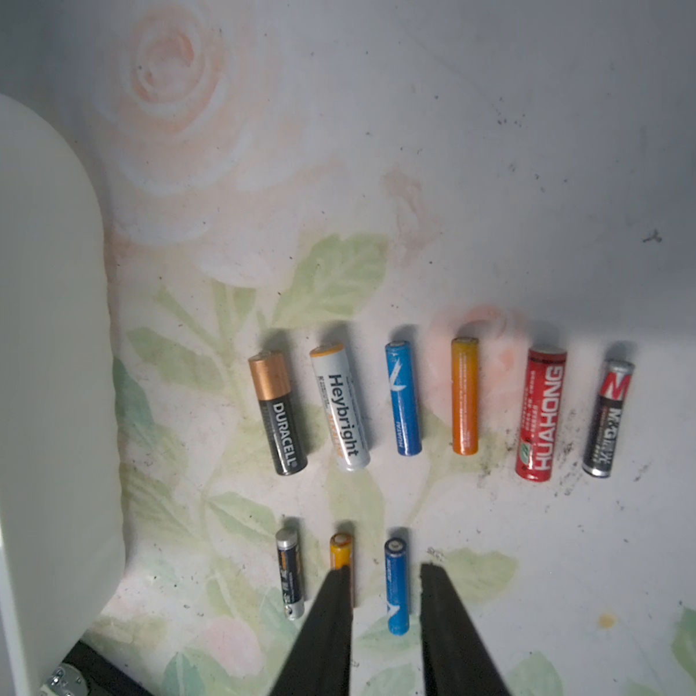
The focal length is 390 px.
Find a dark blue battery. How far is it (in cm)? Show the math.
Position in the image: (399, 356)
Edge pixels: (397, 341), (411, 455)
Size in the image = √((411 - 397)² + (455 - 341)²) = 115 px
Real size ≈ 4.4 cm
Depth = focal length · real size / size in the image = 390 · 4.4 / 115 = 14.9 cm
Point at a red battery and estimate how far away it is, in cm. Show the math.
Position in the image: (546, 363)
Edge pixels: (532, 480), (548, 347)
Size in the image = √((548 - 532)² + (480 - 347)²) = 134 px
Real size ≈ 4.9 cm
Depth = focal length · real size / size in the image = 390 · 4.9 / 134 = 14.3 cm
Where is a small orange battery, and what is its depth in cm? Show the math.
Position in the image: (465, 346)
Edge pixels: (464, 337), (466, 454)
Size in the image = √((466 - 464)² + (454 - 337)²) = 117 px
Real size ≈ 4.4 cm
Depth = focal length · real size / size in the image = 390 · 4.4 / 117 = 14.7 cm
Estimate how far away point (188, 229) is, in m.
0.157
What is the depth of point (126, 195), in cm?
15.7
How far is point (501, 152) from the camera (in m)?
0.136
